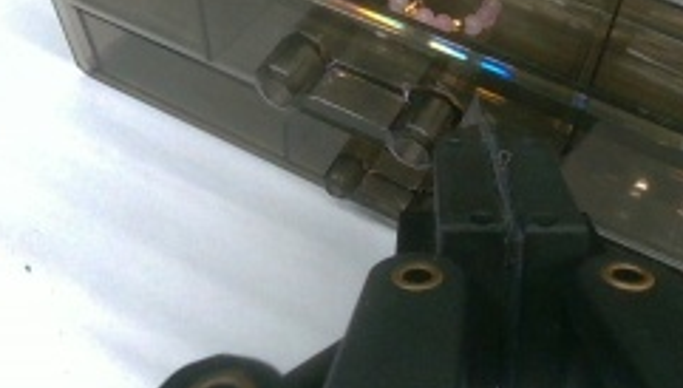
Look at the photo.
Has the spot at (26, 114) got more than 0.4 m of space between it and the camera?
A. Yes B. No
B. No
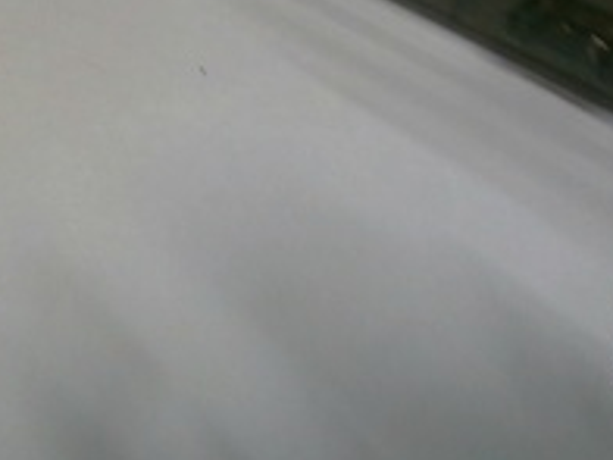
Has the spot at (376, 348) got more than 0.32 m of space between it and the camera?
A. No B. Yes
A. No
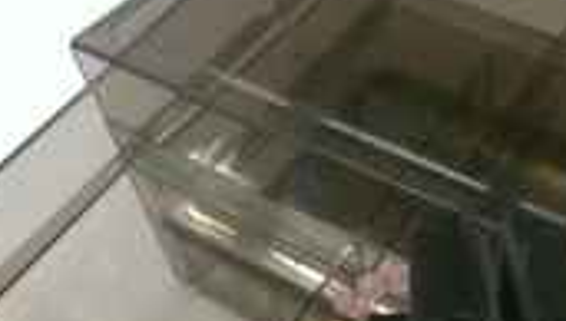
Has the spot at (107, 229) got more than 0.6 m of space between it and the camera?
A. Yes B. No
B. No
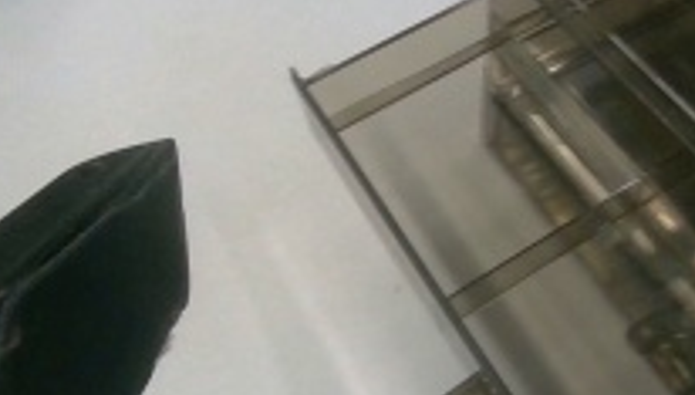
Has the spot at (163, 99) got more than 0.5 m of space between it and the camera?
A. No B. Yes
A. No
